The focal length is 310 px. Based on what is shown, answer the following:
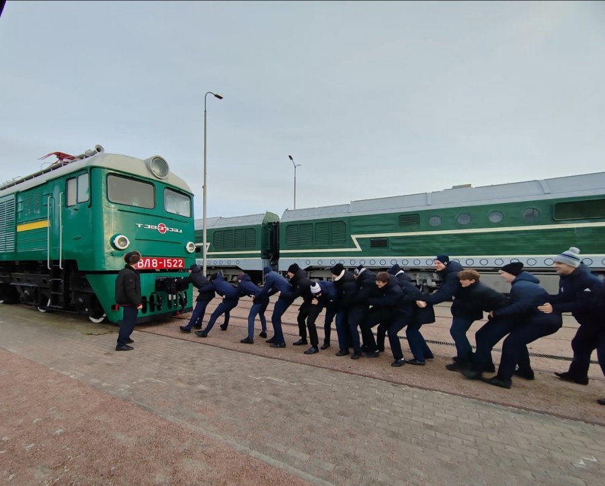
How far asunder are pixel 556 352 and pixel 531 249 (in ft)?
17.3

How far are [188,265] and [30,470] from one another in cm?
586

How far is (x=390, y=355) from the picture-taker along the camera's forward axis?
5301 millimetres

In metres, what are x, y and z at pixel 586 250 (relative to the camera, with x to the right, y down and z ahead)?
(8.27, 0.22, 9.05)

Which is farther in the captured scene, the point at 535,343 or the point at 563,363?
the point at 535,343

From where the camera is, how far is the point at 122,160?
6672mm

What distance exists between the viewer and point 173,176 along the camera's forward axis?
7.88 m

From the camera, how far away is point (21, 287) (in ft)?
28.9

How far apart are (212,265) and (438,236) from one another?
12.0 meters

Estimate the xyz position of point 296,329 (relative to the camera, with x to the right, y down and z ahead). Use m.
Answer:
(-0.13, 2.01, 7.22)

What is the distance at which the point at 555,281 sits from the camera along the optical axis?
30.6ft

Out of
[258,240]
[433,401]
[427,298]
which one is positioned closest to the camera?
[433,401]

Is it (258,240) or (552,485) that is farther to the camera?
(258,240)

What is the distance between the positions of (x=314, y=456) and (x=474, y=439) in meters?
1.46

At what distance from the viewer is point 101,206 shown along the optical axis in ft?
20.0

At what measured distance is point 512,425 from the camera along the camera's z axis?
3010 mm

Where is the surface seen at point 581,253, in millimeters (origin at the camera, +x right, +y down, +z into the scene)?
(8178, 295, 9109)

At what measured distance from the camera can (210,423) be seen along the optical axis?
2947 millimetres

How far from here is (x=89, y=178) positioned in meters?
6.21

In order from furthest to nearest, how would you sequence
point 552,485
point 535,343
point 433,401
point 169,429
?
point 535,343 > point 433,401 > point 169,429 > point 552,485

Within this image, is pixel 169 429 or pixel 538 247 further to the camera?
pixel 538 247

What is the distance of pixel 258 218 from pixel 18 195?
960cm

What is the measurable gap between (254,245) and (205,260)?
2760 millimetres
